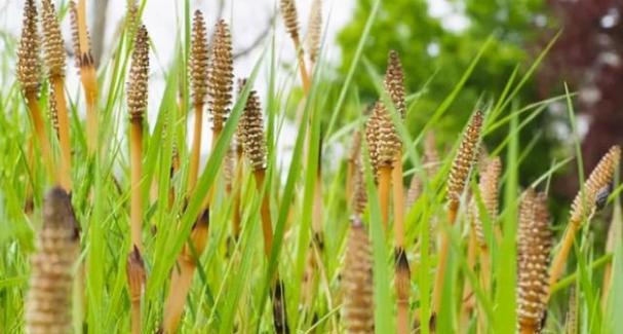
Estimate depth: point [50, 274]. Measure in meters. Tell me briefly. The estimated depth of point [50, 274] from the camera is 0.396m.
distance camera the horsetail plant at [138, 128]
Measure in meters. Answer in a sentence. The camera sees the horsetail plant at [138, 128] at a depth of 0.596m.
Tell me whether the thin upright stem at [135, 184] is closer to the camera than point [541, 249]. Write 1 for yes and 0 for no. 0
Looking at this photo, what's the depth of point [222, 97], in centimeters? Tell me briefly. Along the camera's viewing axis, point [222, 97] is 61.8cm out.
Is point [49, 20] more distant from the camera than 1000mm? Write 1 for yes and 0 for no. 0
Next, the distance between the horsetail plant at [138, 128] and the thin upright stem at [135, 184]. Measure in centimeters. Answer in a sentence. The real-world distance between the horsetail plant at [138, 128] and the thin upright stem at [135, 184] is approximately 2.5cm.
